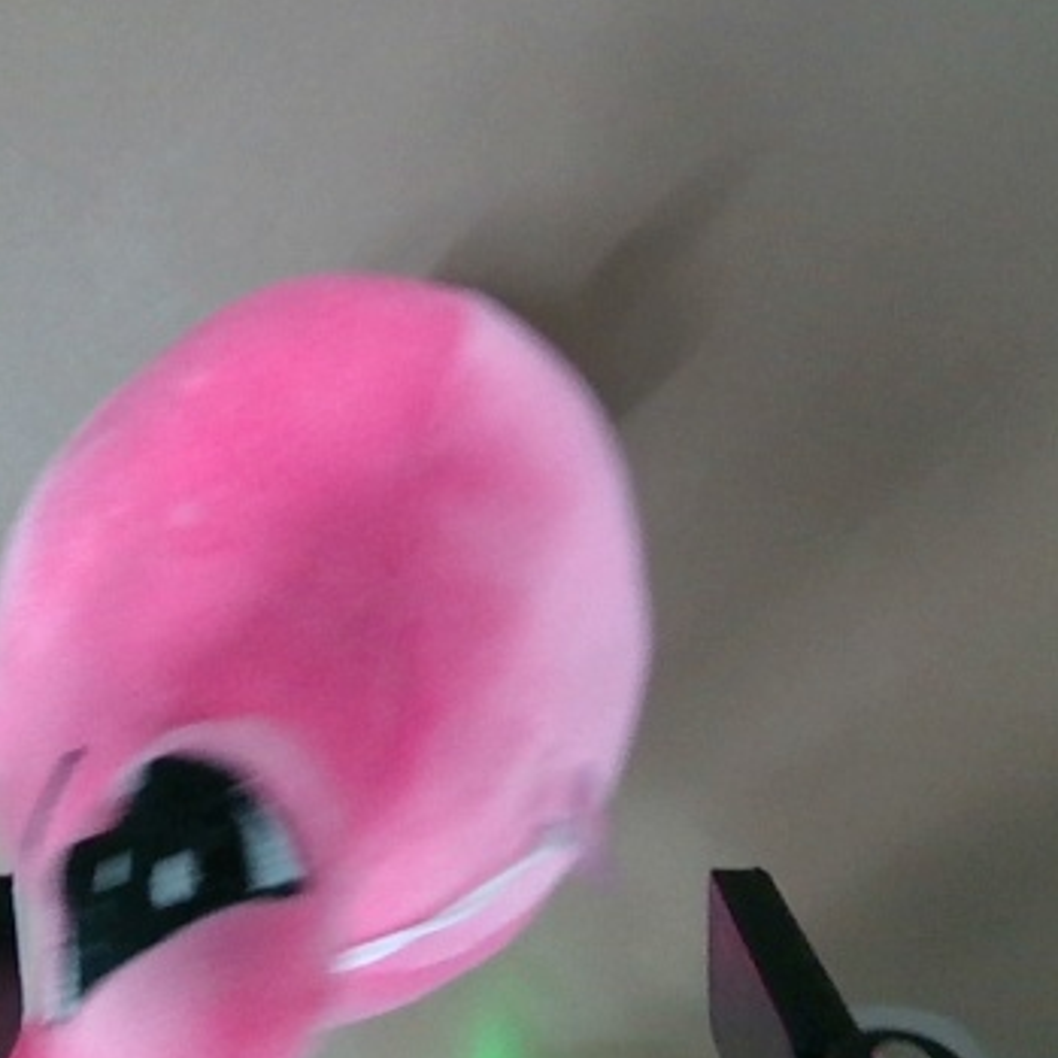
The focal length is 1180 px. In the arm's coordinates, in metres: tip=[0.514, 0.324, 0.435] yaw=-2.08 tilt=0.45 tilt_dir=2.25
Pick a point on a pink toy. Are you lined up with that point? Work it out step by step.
Pink toy: pixel (322, 610)
Going straight down, the gripper lands at: (573, 118)
Error right in the image ≈ -0.034 m
Error up in the image ≈ -0.031 m
Image right, in the arm's axes = (cos(yaw), sin(yaw)) = (cos(-2.08), sin(-2.08)) = (-0.487, -0.873)
Image up, in the arm's axes = (-sin(yaw), cos(yaw)) = (0.873, -0.487)
Move = error right × image right + error up × image up = -0.034 × (-0.487, -0.873) + (-0.031) × (0.873, -0.487) = (-0.011, 0.045) m
New position = tip + move = (0.514, 0.324) + (-0.011, 0.045) = (0.503, 0.369) m
Length of the move = √((-0.011)² + 0.045²) = 0.046 m
Lined up (within 0.02 m)? 0.046 ≥ 0.02, so no
